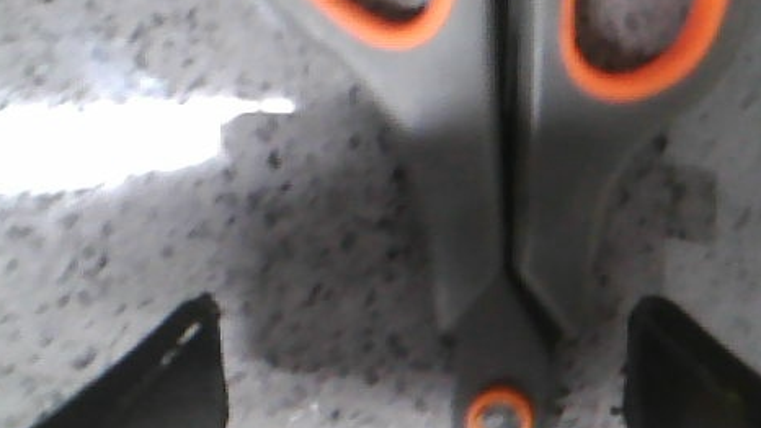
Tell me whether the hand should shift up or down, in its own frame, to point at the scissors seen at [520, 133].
up
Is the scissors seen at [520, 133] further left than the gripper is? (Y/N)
N
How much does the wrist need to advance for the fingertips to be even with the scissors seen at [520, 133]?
roughly 1.6 cm
